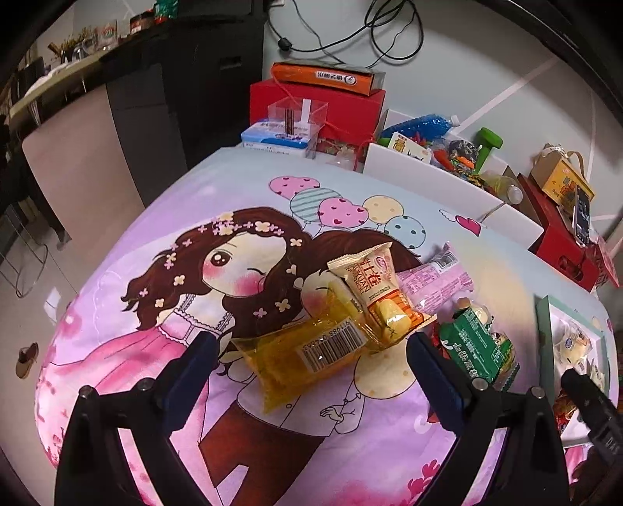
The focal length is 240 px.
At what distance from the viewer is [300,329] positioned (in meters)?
0.165

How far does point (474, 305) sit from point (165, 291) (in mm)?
315

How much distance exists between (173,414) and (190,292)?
0.171 metres

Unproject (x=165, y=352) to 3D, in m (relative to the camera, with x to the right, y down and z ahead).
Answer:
(-0.132, 0.077, 0.179)

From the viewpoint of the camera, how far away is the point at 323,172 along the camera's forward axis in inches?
14.01

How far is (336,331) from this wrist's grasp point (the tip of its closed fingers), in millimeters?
40

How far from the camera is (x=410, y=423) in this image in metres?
0.163

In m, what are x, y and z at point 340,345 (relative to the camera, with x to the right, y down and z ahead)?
(0.021, 0.055, 0.162)

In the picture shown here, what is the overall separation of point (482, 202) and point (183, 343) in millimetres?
496

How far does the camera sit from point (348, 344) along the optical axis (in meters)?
0.164

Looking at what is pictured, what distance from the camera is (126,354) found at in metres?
0.169

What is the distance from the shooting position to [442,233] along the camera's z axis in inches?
11.96

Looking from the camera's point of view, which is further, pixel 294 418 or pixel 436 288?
pixel 436 288

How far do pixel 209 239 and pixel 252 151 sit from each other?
0.221m

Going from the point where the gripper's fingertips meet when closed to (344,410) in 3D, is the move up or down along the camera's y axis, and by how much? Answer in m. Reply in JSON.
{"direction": "down", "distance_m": 0.082}

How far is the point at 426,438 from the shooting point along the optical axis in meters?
0.154

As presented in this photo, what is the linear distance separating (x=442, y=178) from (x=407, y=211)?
124mm

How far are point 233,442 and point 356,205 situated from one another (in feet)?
1.004

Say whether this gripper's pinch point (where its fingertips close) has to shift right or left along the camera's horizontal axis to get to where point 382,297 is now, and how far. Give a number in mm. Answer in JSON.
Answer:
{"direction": "right", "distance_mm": 60}

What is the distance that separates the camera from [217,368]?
18.1 cm

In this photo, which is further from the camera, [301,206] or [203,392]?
[301,206]

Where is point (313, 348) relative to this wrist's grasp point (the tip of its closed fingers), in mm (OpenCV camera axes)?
(2, 21, 29)

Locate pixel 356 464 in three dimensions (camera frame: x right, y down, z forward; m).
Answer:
(0.037, 0.159, 0.142)

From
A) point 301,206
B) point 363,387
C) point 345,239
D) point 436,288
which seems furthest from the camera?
point 301,206

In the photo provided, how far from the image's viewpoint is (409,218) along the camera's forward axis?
12.28 inches

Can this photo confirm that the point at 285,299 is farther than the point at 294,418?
Yes

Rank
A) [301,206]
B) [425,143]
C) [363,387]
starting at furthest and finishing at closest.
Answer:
[425,143], [301,206], [363,387]
